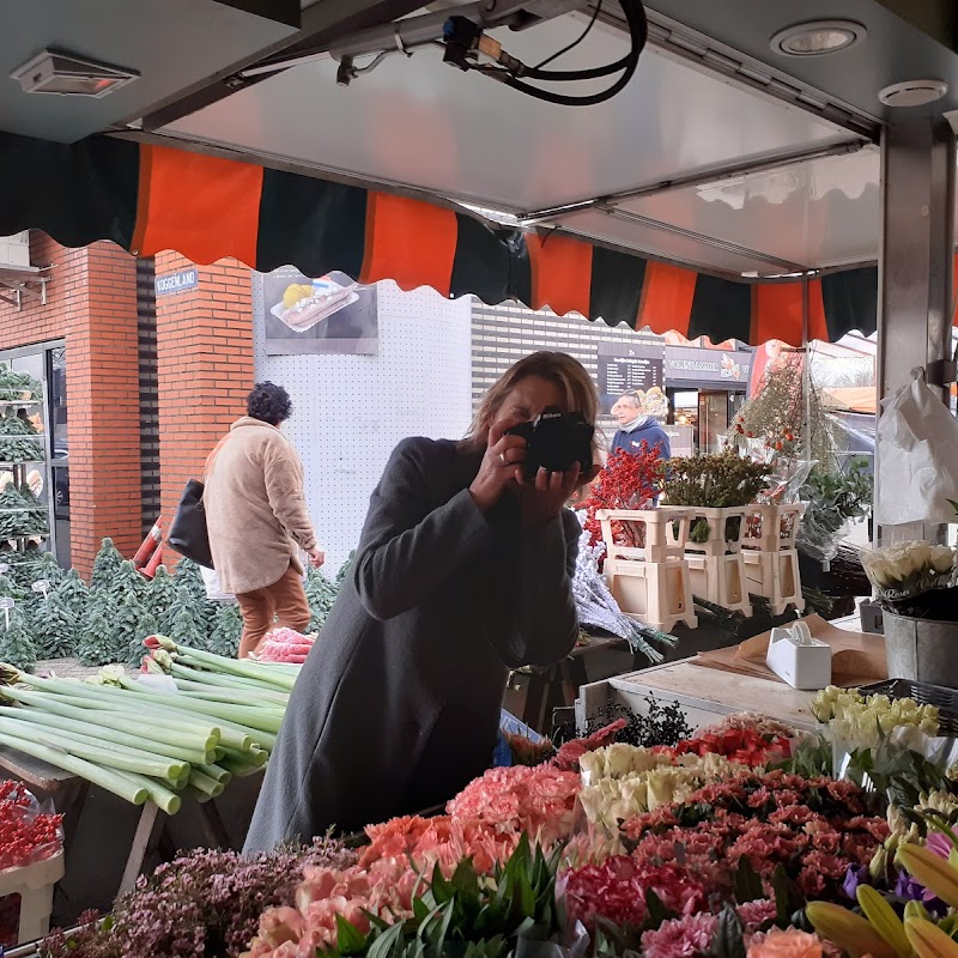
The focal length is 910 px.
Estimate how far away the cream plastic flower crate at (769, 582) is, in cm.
386.5
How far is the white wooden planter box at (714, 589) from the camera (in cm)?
361.5
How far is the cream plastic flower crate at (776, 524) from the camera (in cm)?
384.4
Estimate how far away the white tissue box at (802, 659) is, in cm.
213.5
